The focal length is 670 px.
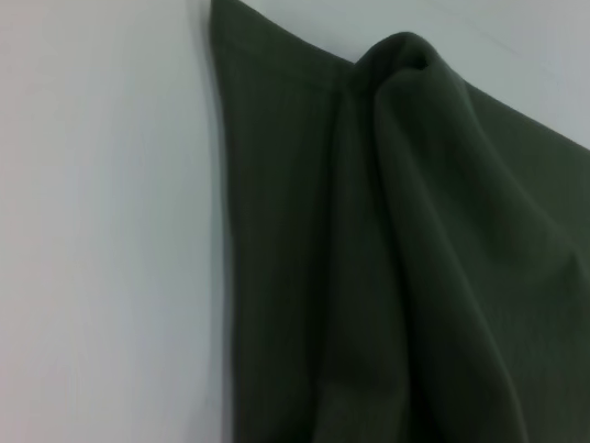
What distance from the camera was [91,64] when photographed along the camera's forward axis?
8.70 inches

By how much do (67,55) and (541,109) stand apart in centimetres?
29.7

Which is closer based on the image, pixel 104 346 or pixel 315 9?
pixel 104 346

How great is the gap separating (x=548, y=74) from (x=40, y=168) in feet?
1.154

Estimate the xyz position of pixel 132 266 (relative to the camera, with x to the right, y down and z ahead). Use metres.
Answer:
(-0.049, 0.014, 0.200)

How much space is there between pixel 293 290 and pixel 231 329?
0.029 metres

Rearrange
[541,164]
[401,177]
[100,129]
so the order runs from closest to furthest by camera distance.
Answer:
[100,129] → [401,177] → [541,164]

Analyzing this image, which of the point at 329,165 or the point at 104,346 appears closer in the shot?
the point at 104,346

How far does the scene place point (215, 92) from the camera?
25.1 cm

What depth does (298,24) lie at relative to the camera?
29.9 cm

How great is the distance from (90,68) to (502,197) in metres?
0.166

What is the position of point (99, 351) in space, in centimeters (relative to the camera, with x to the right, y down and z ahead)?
(-5.4, 3.6, 18.3)

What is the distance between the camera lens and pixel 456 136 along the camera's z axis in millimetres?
260

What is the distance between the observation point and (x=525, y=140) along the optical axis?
0.375 meters

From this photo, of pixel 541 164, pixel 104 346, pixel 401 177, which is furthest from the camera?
pixel 541 164

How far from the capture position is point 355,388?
0.218 metres

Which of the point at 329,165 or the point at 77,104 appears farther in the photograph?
the point at 329,165

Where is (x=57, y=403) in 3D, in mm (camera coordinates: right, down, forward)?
(-61, 47, 171)

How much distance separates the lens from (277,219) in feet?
0.784

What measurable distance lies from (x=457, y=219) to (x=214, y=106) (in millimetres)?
107

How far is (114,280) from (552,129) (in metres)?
0.298

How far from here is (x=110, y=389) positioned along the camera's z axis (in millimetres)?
181

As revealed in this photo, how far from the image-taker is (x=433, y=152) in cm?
26.2
